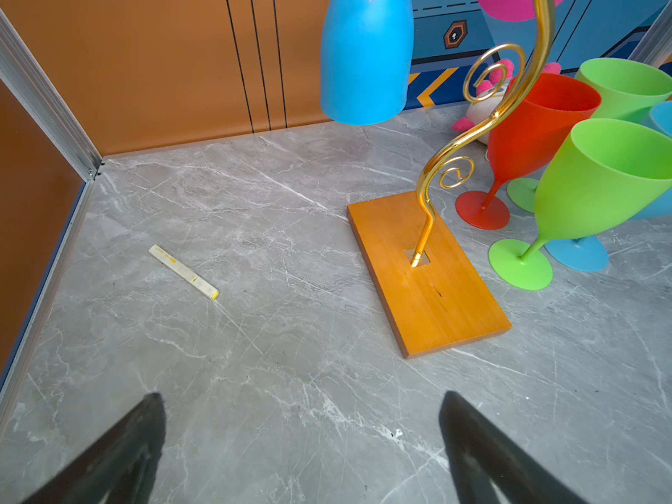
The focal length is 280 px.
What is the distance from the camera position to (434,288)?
1.160ft

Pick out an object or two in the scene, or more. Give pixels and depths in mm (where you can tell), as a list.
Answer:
- white marker [184, 272]: 363 mm
- blue glass [366, 61]

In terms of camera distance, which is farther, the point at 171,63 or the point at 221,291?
the point at 171,63

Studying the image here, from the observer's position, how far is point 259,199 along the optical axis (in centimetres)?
45.4

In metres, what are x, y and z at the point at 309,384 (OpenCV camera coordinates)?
(-0.030, 0.133, 0.305)

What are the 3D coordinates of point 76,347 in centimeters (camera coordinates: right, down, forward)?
(-31.4, 10.8, 30.9)

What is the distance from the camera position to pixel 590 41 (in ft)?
2.143

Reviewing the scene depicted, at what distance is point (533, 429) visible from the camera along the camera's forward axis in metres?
0.298

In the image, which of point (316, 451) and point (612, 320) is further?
point (612, 320)

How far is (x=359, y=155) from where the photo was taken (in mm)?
524

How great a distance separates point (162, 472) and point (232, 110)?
551mm

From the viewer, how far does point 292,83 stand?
54.2 cm

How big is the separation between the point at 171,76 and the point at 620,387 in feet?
2.407

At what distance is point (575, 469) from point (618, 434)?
0.058 m

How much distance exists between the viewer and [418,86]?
2.035ft

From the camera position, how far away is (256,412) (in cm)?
28.7

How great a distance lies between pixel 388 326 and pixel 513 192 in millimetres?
302

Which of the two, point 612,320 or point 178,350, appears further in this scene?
point 612,320
